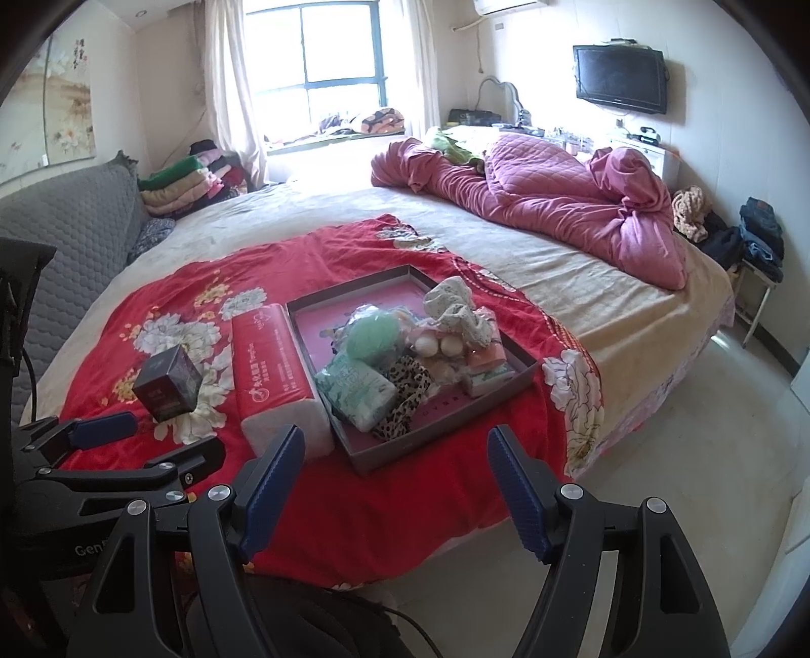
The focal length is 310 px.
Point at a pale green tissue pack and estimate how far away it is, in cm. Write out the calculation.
Location: (357, 389)
Opposite edges: (330, 362), (383, 418)
Apparent span = sqrt((383 - 330)**2 + (418 - 362)**2) = 77 px
Real span ~ 7.6 cm
Depth = focal length * real span / apparent span = 310 * 7.6 / 77 = 30.6 cm
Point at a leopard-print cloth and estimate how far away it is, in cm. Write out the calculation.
Location: (405, 400)
Opposite edges: (396, 437), (413, 358)
Apparent span = sqrt((413 - 396)**2 + (437 - 358)**2) = 81 px
Real span ~ 7.8 cm
Depth = focal length * real span / apparent span = 310 * 7.8 / 81 = 29.9 cm
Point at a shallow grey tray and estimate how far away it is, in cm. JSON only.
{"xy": [439, 422], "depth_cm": 28.0}
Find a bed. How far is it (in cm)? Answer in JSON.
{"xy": [633, 303], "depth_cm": 45.5}
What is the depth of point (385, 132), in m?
2.628
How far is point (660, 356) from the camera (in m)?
0.397
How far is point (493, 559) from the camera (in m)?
0.618
